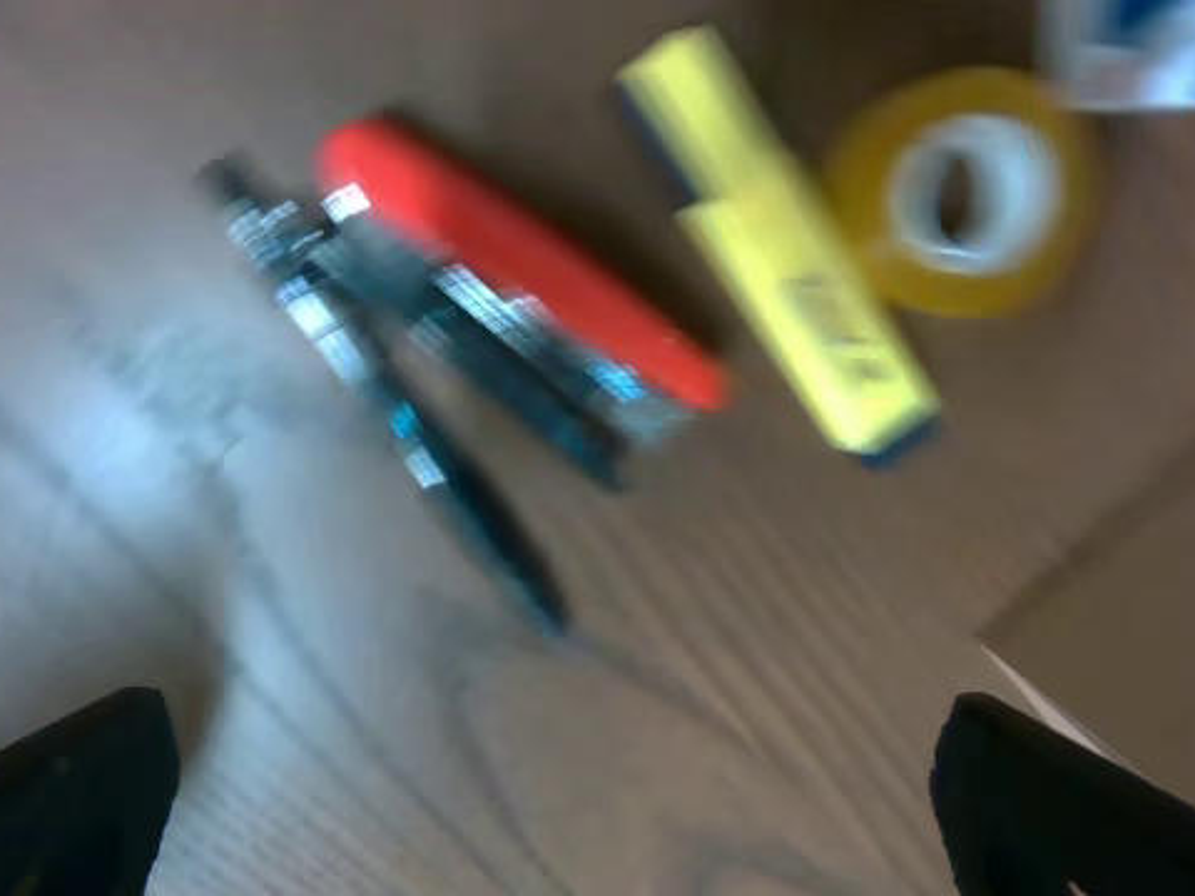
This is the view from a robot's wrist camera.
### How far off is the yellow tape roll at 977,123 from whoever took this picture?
About 18.3 cm.

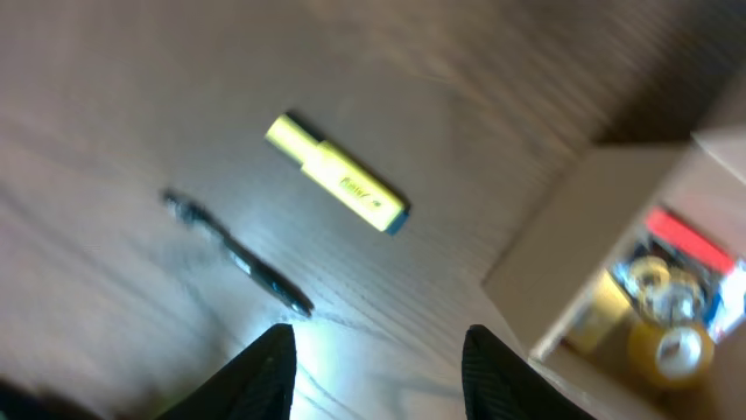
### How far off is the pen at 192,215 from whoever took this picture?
About 28.3 cm.

